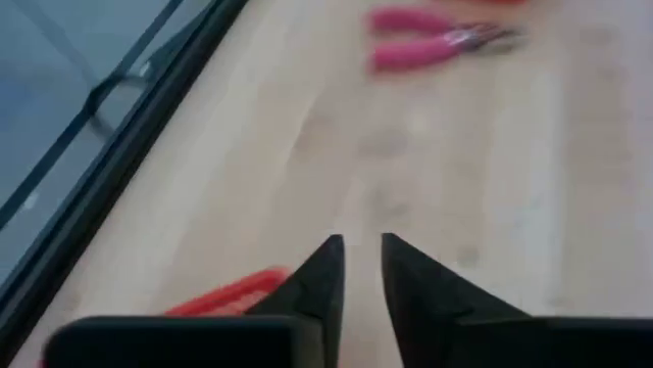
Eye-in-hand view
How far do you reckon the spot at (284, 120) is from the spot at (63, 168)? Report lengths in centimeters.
180.9 cm.
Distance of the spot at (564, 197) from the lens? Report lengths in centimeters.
21.9 cm.
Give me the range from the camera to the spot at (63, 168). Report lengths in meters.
1.575 m.
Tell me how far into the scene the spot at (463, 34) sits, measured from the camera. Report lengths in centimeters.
27.3 cm.
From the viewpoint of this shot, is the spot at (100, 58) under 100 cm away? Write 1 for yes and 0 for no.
0
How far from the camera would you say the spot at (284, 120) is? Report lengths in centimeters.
26.2 cm.
